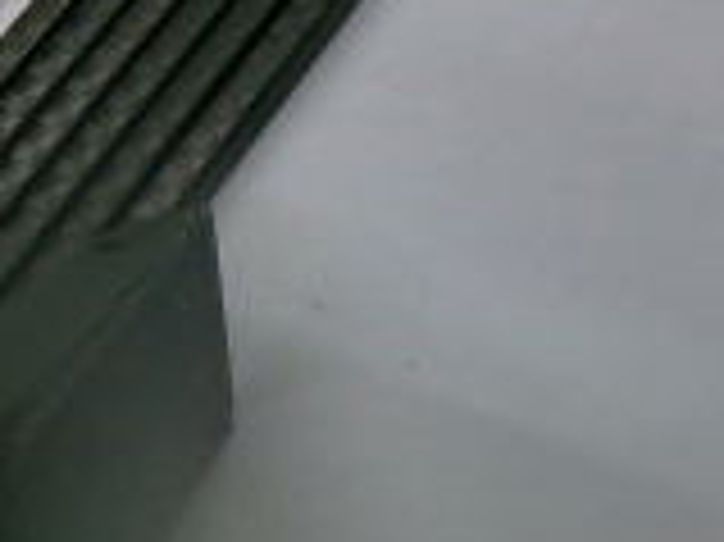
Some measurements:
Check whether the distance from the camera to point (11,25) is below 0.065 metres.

no

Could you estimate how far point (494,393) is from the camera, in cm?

approximately 10.2 centimetres

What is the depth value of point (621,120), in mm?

approximately 112 millimetres

